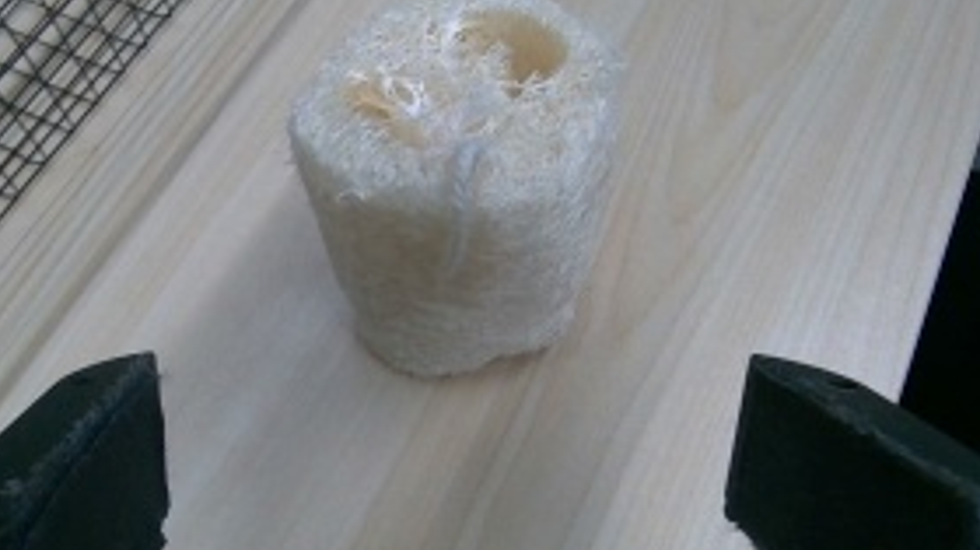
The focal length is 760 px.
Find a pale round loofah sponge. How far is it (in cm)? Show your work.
Location: (456, 110)
Edge pixels: (303, 176), (604, 190)
Apparent size = sqrt((604 - 303)^2 + (190 - 176)^2) = 301 px
Real size: about 5.5 cm
Distance from the camera = focal length * real size / apparent size = 760 * 5.5 / 301 = 13.9 cm
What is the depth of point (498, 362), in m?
0.203
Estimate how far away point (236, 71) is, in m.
0.245
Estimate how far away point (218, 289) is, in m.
0.216
